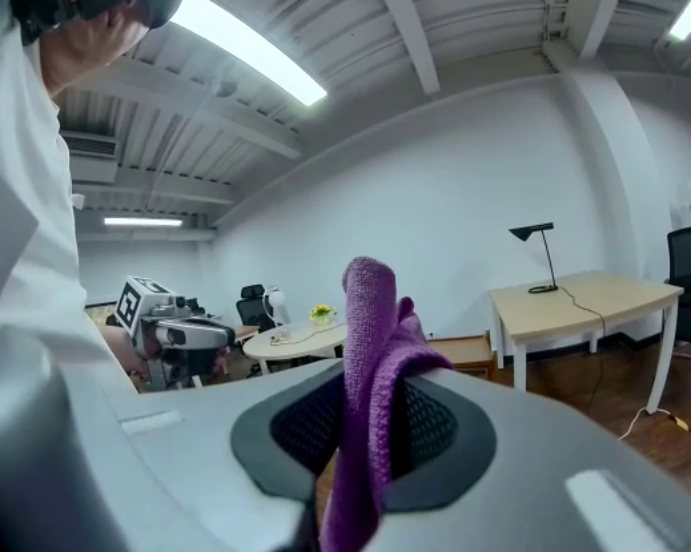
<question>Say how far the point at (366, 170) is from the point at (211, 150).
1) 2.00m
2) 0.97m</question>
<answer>1) 2.00m</answer>
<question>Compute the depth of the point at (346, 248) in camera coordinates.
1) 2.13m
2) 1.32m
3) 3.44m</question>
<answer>1) 2.13m</answer>
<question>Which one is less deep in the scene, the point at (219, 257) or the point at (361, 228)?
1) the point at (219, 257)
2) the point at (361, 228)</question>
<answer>2) the point at (361, 228)</answer>
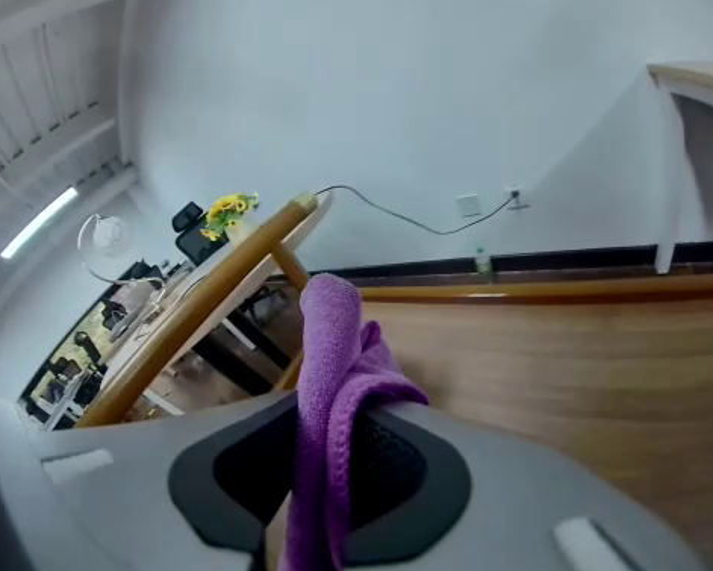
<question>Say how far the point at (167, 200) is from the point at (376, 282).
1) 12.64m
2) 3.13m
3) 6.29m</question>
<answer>2) 3.13m</answer>
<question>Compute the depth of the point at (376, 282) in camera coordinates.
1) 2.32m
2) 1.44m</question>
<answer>2) 1.44m</answer>
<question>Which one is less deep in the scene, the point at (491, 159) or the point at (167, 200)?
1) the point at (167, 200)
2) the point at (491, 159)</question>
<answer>2) the point at (491, 159)</answer>
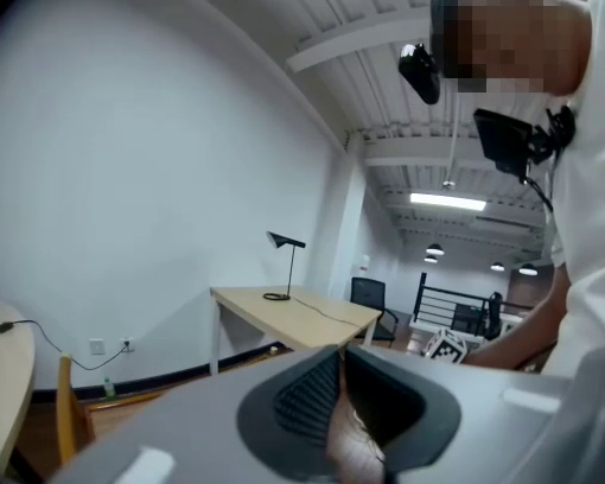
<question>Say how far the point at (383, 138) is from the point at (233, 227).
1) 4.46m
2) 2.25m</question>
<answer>2) 2.25m</answer>
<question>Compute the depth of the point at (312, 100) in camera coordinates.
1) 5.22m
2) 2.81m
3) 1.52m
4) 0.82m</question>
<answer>3) 1.52m</answer>
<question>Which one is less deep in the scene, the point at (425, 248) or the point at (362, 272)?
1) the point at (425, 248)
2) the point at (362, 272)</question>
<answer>2) the point at (362, 272)</answer>
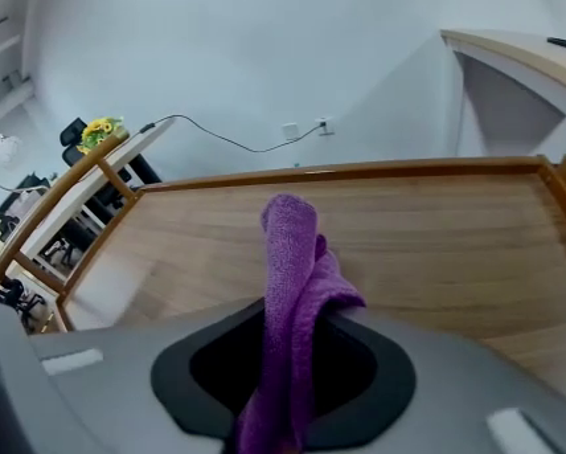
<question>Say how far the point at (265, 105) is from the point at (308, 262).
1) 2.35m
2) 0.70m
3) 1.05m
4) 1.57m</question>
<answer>3) 1.05m</answer>
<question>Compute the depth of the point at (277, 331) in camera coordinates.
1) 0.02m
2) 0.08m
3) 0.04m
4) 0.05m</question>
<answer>2) 0.08m</answer>
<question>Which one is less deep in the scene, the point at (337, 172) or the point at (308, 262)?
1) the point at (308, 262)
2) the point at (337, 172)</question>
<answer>1) the point at (308, 262)</answer>
